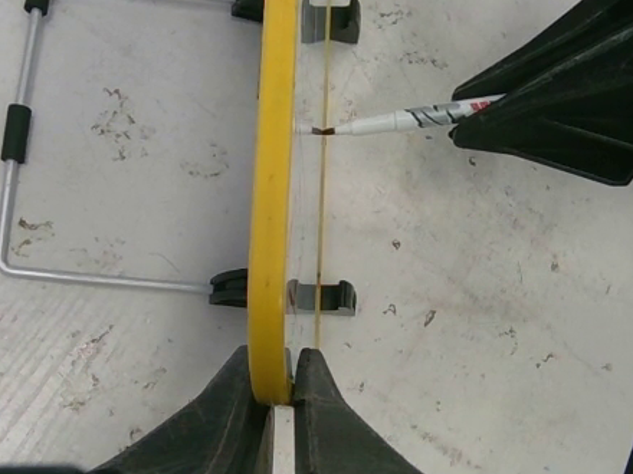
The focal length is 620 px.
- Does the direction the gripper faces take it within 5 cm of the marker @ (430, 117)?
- no
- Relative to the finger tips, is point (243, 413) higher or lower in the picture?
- lower
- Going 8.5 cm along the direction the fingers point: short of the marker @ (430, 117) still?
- yes
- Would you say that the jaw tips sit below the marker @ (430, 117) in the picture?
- yes
